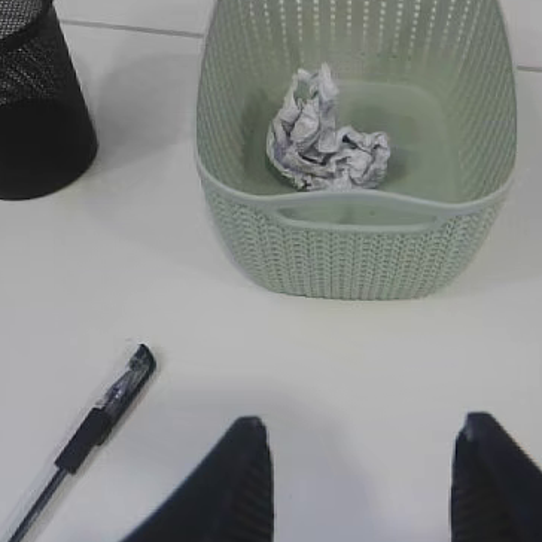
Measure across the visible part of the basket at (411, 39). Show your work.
True span ≈ 15.3 cm
Edge pixels: (197, 126), (515, 126)
Span in the image = 515 - 197 = 318 px
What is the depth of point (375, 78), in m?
0.490
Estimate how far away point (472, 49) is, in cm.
43.8
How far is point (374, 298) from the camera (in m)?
0.386
